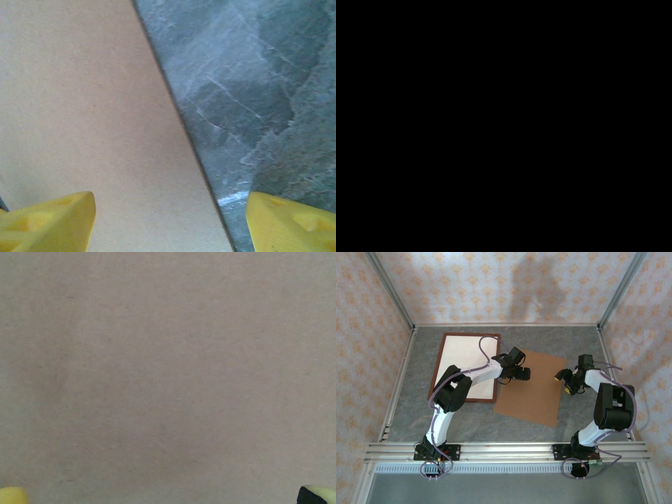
Report the point-to-point distance between the board located at (161, 360) and point (230, 433). (Unit: cm) Number only.
Answer: 4.4
Report the point-to-point distance between point (297, 325) and point (183, 496). (Unit: cm) Number only.
Answer: 9.2
Report the point-to-point distance between point (56, 500) and point (150, 497). (Unit: cm) Number only.
Answer: 3.6
Report the point-to-point distance between point (11, 342) and point (8, 396). (Unit: cm) Number only.
Answer: 1.9
Depth-wise, which is further back, point (297, 325) or point (11, 342)?
Answer: point (297, 325)
